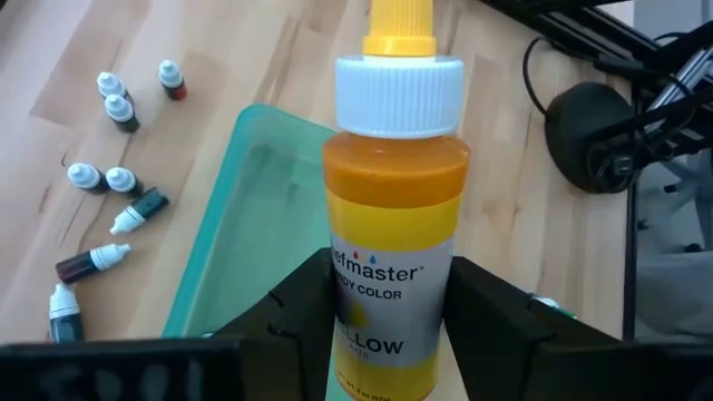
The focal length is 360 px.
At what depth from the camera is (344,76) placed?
7.1 centimetres

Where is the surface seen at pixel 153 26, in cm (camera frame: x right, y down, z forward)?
(-19.6, -16.9, 34.0)

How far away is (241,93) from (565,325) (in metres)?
0.355

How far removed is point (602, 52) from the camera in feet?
1.690

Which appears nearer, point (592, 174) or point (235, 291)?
point (235, 291)

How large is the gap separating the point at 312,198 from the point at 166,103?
6.32 inches

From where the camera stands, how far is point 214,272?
31.7 centimetres

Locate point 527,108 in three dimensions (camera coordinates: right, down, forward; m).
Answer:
(0.222, -0.126, 0.474)

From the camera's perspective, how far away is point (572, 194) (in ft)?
1.546

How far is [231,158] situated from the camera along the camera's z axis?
302mm

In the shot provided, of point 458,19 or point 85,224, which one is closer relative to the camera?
point 85,224

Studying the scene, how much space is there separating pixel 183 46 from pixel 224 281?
228mm

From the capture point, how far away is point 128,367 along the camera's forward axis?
0.035 meters

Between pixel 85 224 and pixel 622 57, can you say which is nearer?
pixel 85 224

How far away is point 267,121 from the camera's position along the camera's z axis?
0.311 metres

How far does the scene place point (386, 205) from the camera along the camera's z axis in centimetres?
7.3

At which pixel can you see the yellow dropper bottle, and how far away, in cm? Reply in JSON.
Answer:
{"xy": [394, 223], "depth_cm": 7.5}

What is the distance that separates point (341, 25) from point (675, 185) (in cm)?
212.4
